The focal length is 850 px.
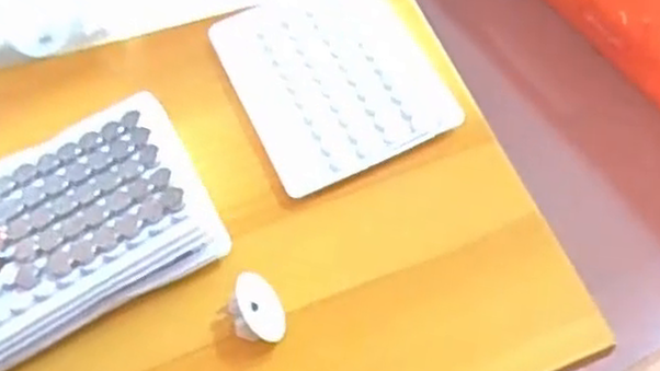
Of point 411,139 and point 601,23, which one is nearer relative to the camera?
point 411,139

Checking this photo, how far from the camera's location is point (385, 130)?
43.7 cm

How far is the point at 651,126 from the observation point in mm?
1028

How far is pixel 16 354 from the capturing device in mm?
390

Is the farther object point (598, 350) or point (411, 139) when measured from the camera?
point (411, 139)

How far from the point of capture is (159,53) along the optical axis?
489mm

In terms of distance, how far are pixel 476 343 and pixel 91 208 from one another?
190 millimetres

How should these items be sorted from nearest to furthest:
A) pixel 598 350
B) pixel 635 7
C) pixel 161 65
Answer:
pixel 598 350, pixel 161 65, pixel 635 7

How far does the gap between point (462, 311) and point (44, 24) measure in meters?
0.291

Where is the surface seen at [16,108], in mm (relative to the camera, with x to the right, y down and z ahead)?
(-175, -43, 487)

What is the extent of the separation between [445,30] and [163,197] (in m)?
0.846

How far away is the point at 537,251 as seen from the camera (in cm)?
38.9

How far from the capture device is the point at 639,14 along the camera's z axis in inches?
36.18

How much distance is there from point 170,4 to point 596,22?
0.644m

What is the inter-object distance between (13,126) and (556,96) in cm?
76.7

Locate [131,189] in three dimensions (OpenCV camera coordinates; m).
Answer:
(-0.093, 0.002, 0.407)

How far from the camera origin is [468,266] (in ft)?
1.291

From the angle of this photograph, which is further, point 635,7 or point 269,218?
point 635,7

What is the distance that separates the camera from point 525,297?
1.277ft

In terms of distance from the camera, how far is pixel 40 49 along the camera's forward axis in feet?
1.635

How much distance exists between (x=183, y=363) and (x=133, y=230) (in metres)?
0.065

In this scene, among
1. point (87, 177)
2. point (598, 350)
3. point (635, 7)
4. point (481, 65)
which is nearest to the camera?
point (598, 350)

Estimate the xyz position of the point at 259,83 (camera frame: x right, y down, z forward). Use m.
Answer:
(-0.038, -0.055, 0.457)
